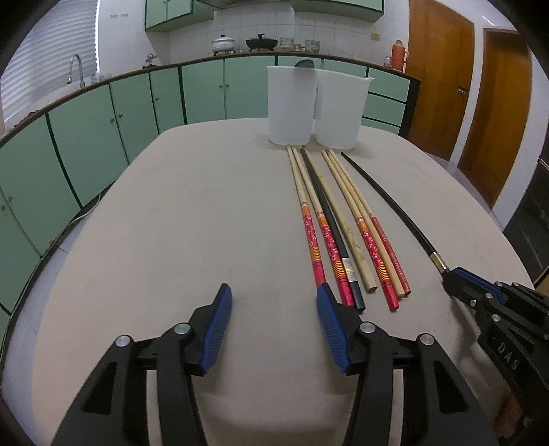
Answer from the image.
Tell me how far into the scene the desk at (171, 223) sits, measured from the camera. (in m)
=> Looks like 0.171 m.
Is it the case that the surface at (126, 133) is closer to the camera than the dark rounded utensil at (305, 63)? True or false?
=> False.
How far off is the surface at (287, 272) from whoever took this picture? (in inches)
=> Maybe 5.5 in.
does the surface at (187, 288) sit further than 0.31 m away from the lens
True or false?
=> False.
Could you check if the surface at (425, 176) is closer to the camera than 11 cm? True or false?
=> False.
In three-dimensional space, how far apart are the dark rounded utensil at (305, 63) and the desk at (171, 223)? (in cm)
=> roughly 24.8 cm
